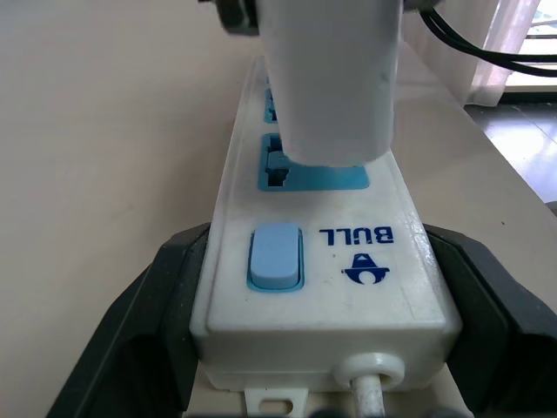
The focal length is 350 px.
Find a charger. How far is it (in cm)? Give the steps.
Location: (336, 78)
Opposite edges: (270, 83), (395, 83)
Apparent span = 395 - 270 = 125 px
Real span ≈ 2.2 cm
Distance from the camera = focal length * real span / apparent span = 350 * 2.2 / 125 = 6.2 cm
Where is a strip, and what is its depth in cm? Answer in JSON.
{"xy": [321, 262], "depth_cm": 8.1}
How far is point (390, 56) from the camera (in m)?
0.06
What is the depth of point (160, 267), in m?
0.08
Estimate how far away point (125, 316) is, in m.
0.07
